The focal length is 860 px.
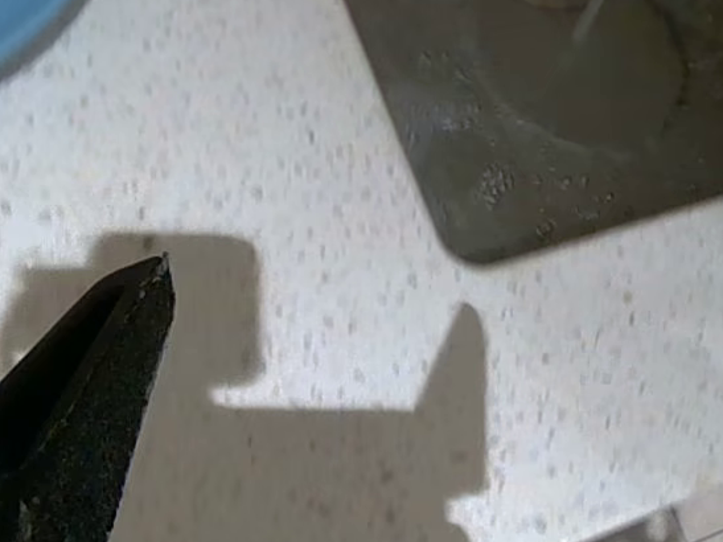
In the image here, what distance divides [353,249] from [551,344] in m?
0.078

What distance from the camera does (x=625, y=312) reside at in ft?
1.021

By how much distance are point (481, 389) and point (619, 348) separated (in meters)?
0.055

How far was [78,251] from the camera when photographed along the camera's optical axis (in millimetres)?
287

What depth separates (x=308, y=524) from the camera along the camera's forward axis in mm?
267

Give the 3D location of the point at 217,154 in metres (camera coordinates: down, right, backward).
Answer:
(-0.040, -0.050, -0.308)

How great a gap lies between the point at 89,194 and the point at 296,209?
0.226ft

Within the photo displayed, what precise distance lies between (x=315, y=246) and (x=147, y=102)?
0.256 feet

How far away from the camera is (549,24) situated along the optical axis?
655 millimetres

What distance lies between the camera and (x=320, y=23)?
33.7 centimetres

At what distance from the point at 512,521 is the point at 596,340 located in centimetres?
7.3

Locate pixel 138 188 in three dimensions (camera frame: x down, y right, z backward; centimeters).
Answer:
(-2.7, -7.5, -29.9)

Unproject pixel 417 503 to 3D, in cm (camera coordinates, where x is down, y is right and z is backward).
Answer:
(7.5, 1.8, -27.4)

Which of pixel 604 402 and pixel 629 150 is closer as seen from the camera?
pixel 604 402

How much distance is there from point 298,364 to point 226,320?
27 millimetres

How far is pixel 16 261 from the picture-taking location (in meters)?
0.283

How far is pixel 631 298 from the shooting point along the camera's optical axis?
0.314 metres

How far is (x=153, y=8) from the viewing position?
32.7cm

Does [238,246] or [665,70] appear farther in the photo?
[665,70]

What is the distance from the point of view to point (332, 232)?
0.999ft

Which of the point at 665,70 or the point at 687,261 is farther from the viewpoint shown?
the point at 665,70
